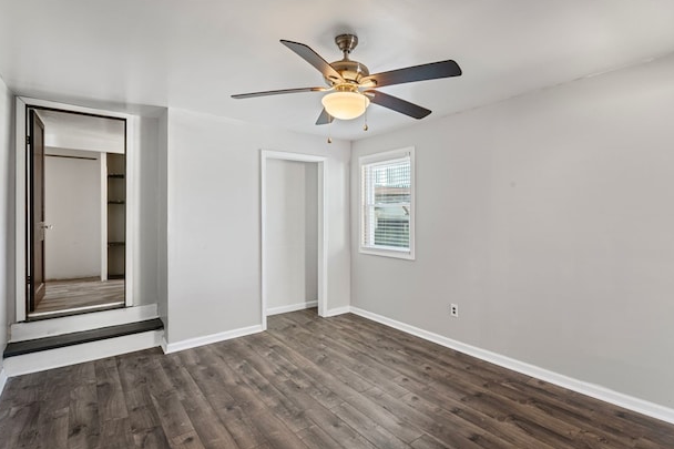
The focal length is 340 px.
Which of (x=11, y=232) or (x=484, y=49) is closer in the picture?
(x=484, y=49)

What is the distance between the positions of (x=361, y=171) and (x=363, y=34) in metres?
2.79

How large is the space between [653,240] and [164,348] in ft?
14.3

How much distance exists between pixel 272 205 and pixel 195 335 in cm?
199

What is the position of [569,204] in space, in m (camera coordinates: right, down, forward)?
(1.90, -0.16, 2.74)

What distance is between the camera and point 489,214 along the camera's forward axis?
3.29 m

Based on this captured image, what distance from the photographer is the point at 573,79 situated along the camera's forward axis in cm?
267

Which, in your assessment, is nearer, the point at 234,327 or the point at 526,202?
the point at 526,202

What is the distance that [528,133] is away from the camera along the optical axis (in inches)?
118

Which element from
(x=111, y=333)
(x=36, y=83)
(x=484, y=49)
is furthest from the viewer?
(x=111, y=333)

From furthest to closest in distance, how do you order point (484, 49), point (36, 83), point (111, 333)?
1. point (111, 333)
2. point (36, 83)
3. point (484, 49)

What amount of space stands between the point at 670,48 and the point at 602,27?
0.68 meters

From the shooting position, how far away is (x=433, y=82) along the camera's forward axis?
2.74 meters

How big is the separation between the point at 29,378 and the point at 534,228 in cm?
460

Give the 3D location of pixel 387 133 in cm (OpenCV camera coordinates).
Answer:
(65, -117, 436)

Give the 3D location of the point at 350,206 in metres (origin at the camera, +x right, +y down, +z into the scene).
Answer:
(0.21, -0.26, 4.97)

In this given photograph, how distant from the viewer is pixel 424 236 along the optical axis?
3.93m

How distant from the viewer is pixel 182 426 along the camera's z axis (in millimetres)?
2282

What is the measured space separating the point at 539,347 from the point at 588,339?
1.29 ft

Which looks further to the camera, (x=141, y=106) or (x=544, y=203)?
(x=141, y=106)

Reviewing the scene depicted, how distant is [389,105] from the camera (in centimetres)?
239

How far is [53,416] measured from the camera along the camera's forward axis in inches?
94.8

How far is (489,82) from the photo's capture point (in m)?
2.75
